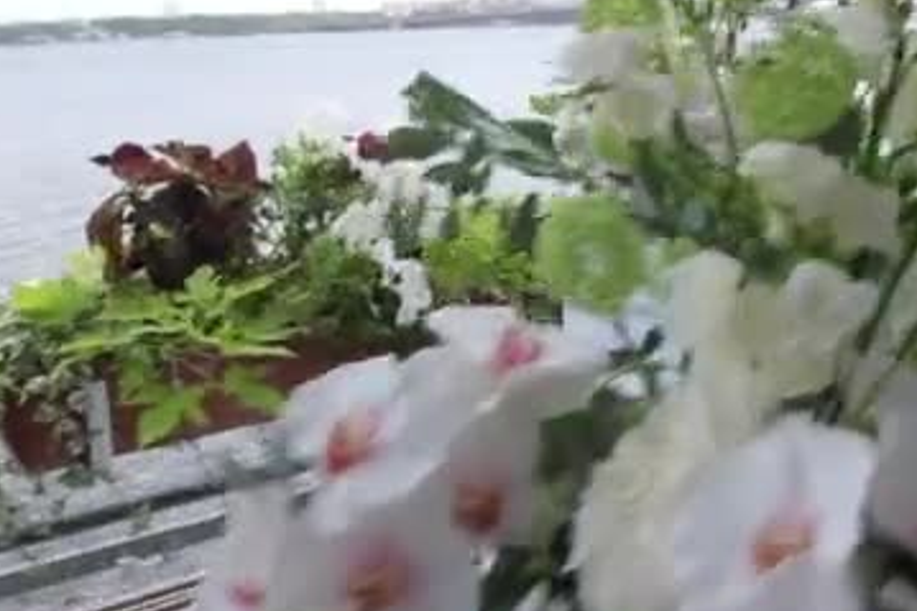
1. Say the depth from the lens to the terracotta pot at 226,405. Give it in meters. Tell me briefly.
The scene depth at the terracotta pot at 226,405 is 3.80m.
